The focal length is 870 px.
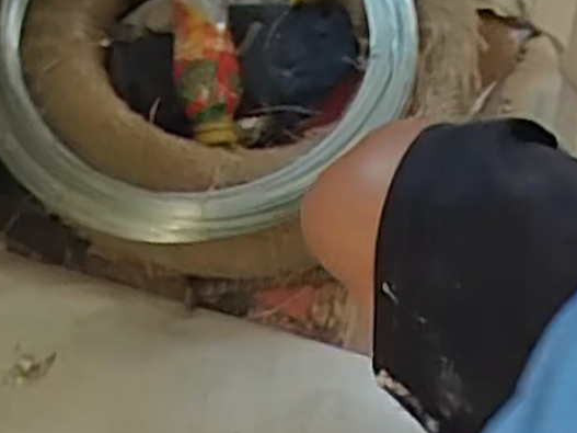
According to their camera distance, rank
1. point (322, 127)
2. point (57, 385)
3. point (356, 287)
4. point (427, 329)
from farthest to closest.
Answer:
point (322, 127) → point (57, 385) → point (356, 287) → point (427, 329)

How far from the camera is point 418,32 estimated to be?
0.748 meters

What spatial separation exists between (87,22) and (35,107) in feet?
0.325

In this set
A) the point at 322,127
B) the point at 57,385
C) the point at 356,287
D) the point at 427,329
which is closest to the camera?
the point at 427,329

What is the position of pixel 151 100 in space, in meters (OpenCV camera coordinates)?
(-0.123, -0.105, 0.777)

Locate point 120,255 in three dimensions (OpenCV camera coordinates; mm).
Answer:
(-143, 34, 739)

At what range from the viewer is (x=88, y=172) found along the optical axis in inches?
26.33

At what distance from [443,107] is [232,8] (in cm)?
21.7

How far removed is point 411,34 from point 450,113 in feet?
0.252

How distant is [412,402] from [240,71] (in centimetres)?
37.7

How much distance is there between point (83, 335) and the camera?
2.265 feet

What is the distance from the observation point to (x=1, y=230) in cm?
74.1

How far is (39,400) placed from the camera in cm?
67.6

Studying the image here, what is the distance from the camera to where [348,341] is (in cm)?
74.3

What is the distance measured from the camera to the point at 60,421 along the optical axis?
0.671 meters

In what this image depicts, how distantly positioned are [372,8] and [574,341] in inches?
18.57

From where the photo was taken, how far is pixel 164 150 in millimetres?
703

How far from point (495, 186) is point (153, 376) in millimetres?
343

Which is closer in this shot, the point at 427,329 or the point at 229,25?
the point at 427,329

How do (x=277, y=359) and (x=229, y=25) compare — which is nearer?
(x=277, y=359)

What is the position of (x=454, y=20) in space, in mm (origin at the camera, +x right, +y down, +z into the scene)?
(143, -170, 770)

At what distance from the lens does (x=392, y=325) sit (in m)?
0.484

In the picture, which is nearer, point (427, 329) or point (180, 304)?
point (427, 329)
